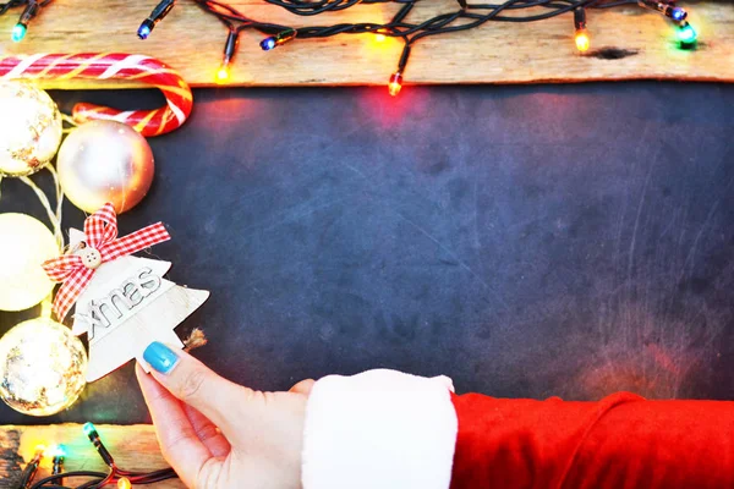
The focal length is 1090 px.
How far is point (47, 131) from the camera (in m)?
0.618
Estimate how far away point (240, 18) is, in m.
0.658
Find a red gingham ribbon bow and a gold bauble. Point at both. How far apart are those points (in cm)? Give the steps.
Red gingham ribbon bow: at (107, 251), depth ≈ 60.4 cm
Gold bauble: at (105, 166), depth ≈ 60.5 cm
Gap across the image ≈ 4.7 cm
Depth gap = 60.5 - 60.4 = 0.1 cm
Total distance = √(gap across the image² + depth gap²) = √(4.7² + 0.1²) = 4.7 cm
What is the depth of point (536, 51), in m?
0.657
